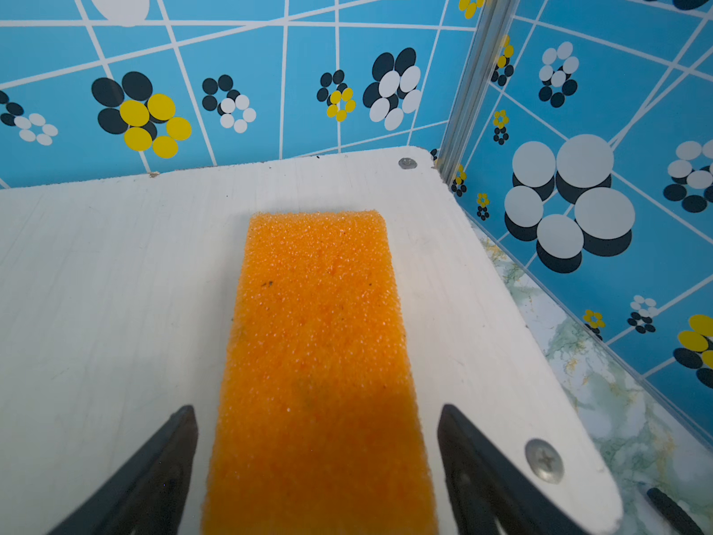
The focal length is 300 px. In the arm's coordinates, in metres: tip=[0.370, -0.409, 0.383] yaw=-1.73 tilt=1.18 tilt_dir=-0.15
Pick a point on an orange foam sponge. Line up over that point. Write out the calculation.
Orange foam sponge: pixel (318, 461)
Spot straight below the gripper: (313, 425)
Error right in the image ≈ 0.002 m
Error up in the image ≈ -0.010 m
Image right, in the arm's axes = (cos(yaw), sin(yaw)) = (cos(-1.73), sin(-1.73)) = (-0.159, -0.987)
Image up, in the arm's axes = (-sin(yaw), cos(yaw)) = (0.987, -0.159)
Move = error right × image right + error up × image up = 0.002 × (-0.159, -0.987) + (-0.010) × (0.987, -0.159) = (-0.010, 0.000) m
Target = tip + move = (0.370, -0.409) + (-0.010, 0.000) = (0.360, -0.409) m
Length of the move = √((-0.010)² + 0.000²) = 0.010 m
Already lined up (within 0.02 m)? 0.010 < 0.02, so yes
